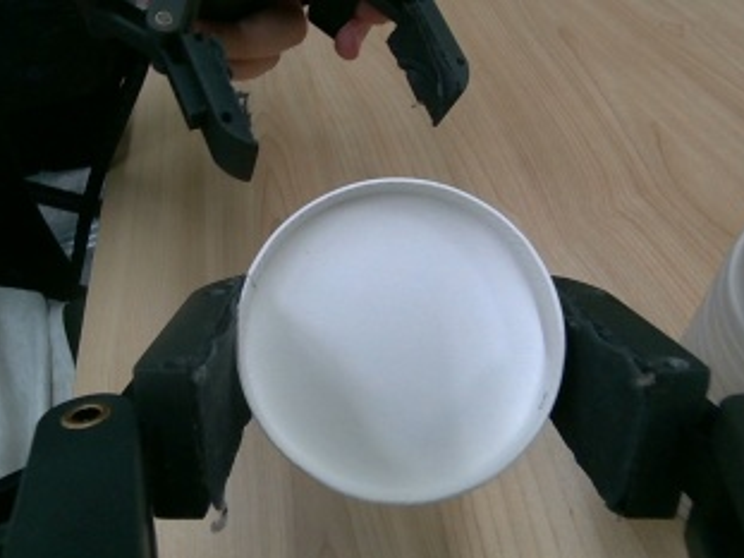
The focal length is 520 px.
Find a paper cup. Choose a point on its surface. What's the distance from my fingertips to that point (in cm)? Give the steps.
Where the fingertips would meet: at (393, 327), depth ≈ 11.2 cm
Paper cup: at (400, 334), depth ≈ 8.7 cm
Ahead = object depth − fingertip depth = 8.7 − 11.2 = -2.5 cm
Right of the fingertips ≈ -0.1 cm
Down from the fingertips ≈ -0.1 cm
Straight-line distance = √(ahead² + right² + down²) = √((-2.5)² + (-0.1)² + (-0.1)²) = 2.5 cm
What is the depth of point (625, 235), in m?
0.254
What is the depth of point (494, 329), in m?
0.086
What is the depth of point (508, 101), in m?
0.332
